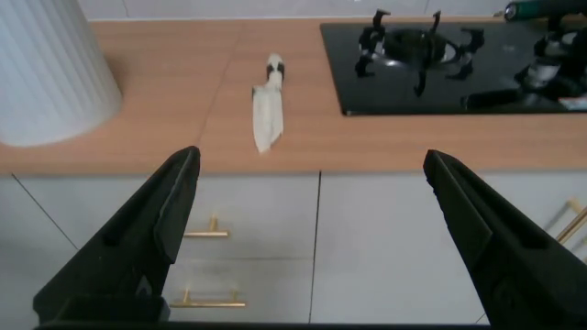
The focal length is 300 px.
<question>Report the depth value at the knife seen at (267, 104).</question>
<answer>40.6 centimetres</answer>
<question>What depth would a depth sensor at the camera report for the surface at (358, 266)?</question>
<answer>53.8 centimetres</answer>
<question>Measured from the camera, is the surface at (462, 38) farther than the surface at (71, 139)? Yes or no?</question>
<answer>yes</answer>
